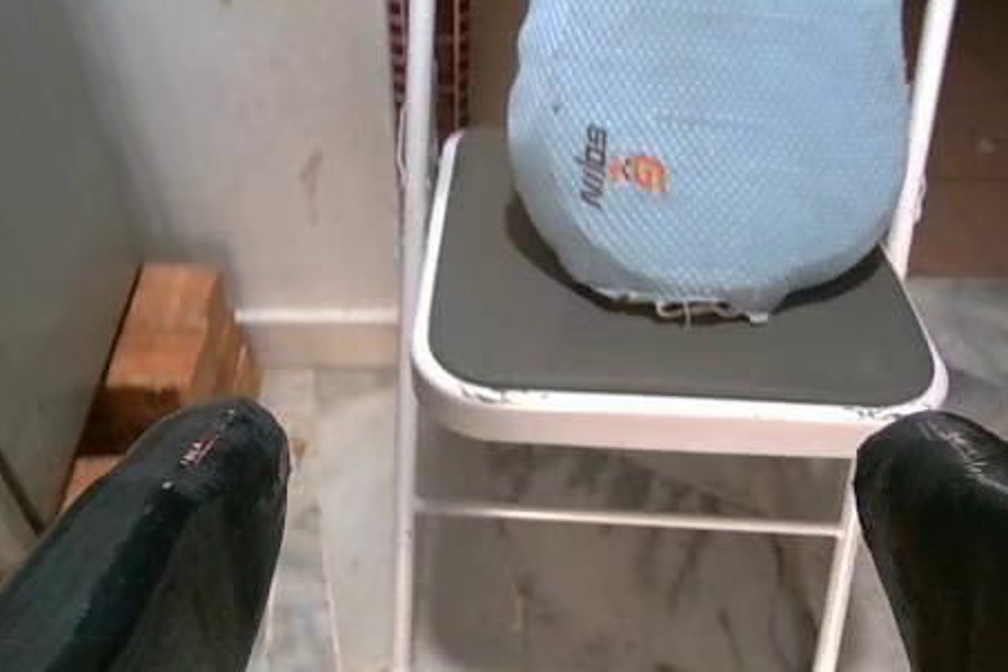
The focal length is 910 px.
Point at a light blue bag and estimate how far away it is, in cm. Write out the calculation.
Pixel: (715, 83)
Edge pixels: (517, 73), (907, 100)
Size in the image = √((907 - 517)² + (100 - 73)²) = 391 px
Actual size ≈ 28.3 cm
Depth = focal length · actual size / size in the image = 910 · 28.3 / 391 = 65.9 cm
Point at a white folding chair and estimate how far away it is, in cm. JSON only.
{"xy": [657, 350], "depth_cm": 62.2}
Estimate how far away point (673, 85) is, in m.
0.62
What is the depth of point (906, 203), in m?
0.74
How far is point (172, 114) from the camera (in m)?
0.91
